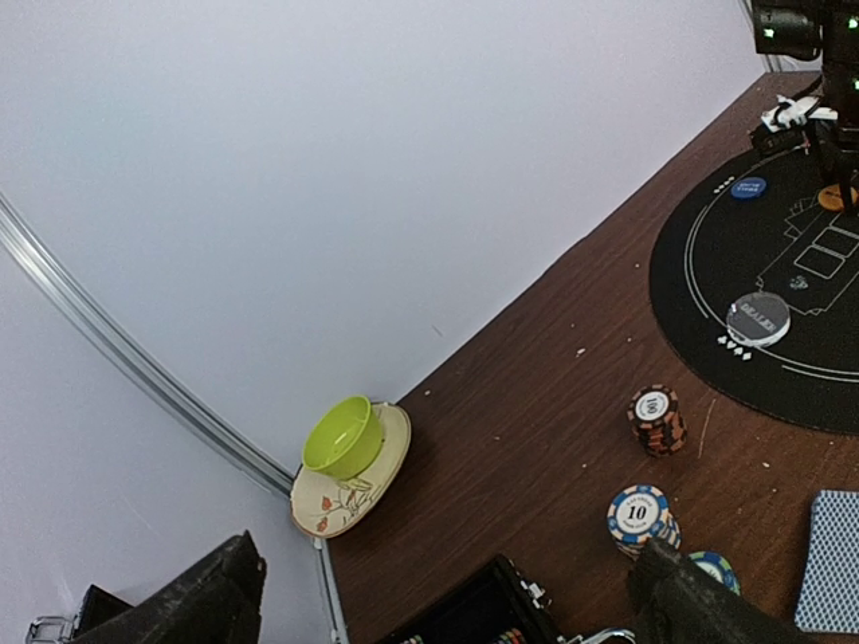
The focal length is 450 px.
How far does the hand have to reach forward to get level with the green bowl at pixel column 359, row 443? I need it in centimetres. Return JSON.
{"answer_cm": 33.7}
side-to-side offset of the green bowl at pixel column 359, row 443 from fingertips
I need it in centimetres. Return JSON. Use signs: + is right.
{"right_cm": -9.8}
